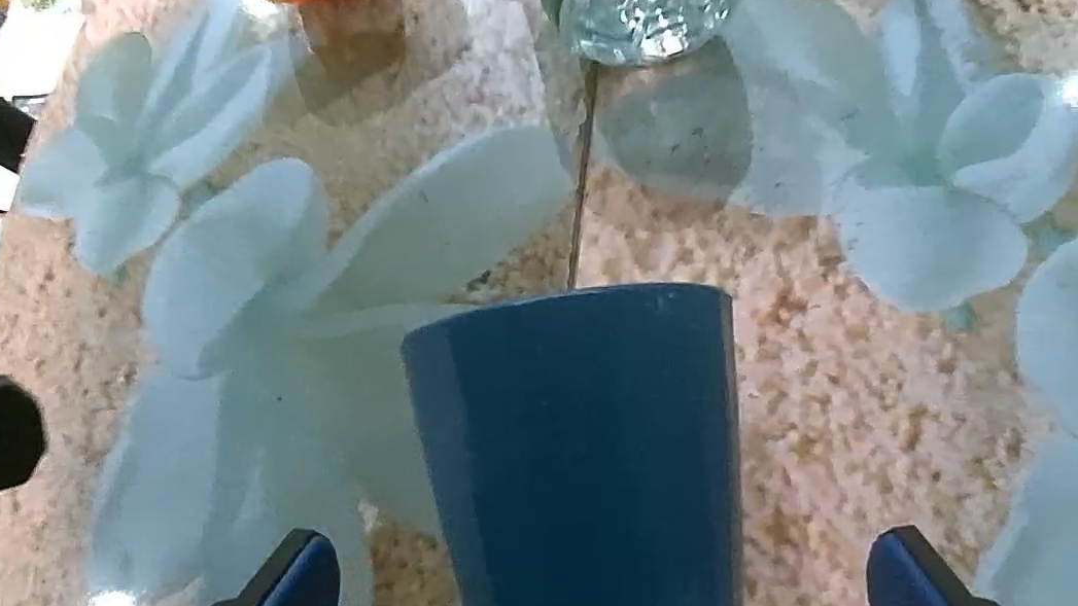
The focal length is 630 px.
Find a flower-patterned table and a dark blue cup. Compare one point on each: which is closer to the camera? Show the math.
Flower-patterned table: at (860, 373), depth ~ 18.1 cm
Dark blue cup: at (592, 538), depth ~ 11.2 cm
Depths: 11.2 < 18.1
Closer: dark blue cup
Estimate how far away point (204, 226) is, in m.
0.207
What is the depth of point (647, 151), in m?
0.198
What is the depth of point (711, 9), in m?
0.178
